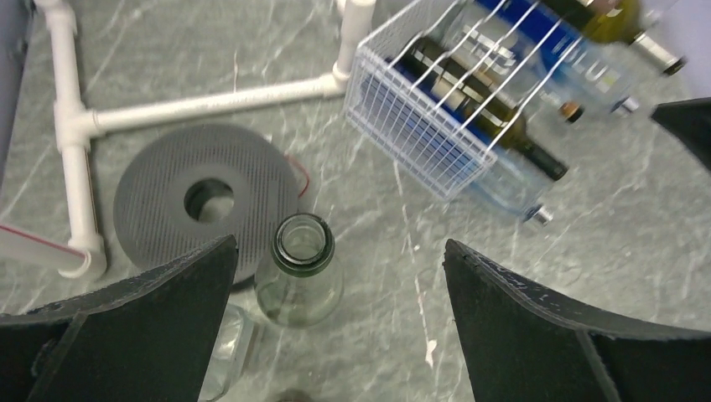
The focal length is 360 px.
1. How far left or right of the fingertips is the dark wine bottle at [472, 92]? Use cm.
Right 16.8 centimeters
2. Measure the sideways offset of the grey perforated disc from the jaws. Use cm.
Left 16.2 centimeters
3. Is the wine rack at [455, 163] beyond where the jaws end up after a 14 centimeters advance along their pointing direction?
Yep
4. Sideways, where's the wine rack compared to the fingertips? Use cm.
Right 12.6 centimeters
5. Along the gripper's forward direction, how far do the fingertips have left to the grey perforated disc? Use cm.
Approximately 22.7 centimeters
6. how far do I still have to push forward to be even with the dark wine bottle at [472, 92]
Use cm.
Approximately 36.2 centimeters
